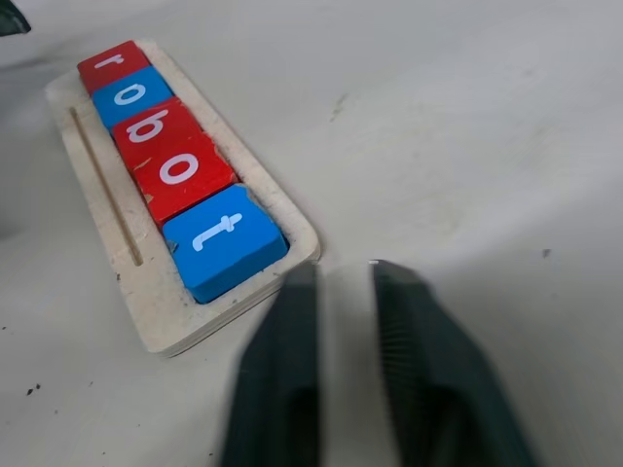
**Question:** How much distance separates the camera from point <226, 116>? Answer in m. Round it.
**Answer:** About 0.16 m.

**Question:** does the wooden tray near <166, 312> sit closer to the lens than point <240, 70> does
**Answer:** Yes.

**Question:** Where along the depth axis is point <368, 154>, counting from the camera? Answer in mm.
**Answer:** About 135 mm.

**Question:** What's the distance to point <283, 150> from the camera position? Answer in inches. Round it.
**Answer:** About 6 in.

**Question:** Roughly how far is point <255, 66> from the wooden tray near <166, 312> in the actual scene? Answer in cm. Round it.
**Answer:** About 12 cm.

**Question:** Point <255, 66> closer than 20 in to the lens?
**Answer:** Yes.

